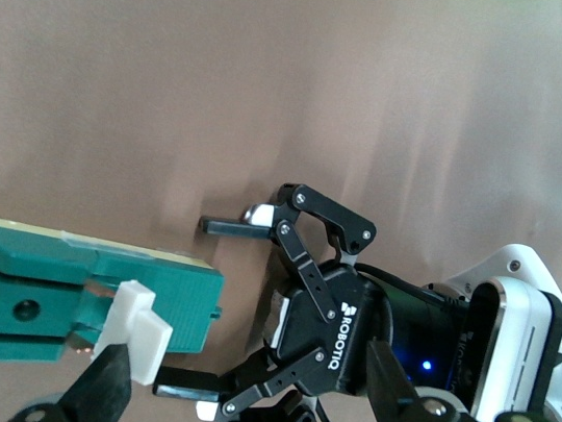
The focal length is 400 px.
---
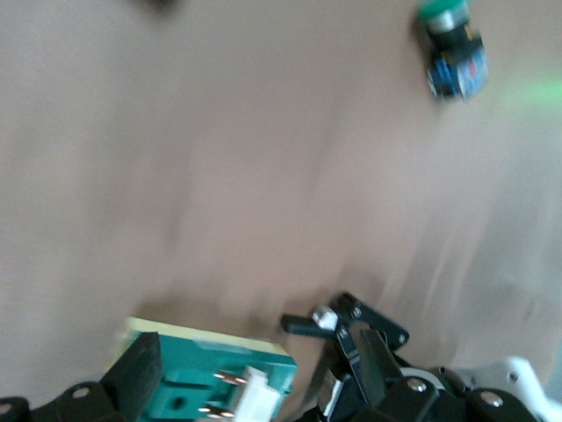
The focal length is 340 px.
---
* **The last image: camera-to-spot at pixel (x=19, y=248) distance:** 17.5 cm.
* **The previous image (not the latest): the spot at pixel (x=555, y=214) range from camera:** 50.0 cm.
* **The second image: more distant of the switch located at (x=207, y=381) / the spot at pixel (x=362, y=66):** The spot at pixel (x=362, y=66).
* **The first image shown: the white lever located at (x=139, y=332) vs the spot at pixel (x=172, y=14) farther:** The spot at pixel (x=172, y=14).
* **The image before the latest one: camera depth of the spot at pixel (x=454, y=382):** 20.1 cm.
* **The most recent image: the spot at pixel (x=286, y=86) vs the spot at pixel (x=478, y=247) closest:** The spot at pixel (x=286, y=86).
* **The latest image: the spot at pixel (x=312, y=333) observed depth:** 25.7 cm.
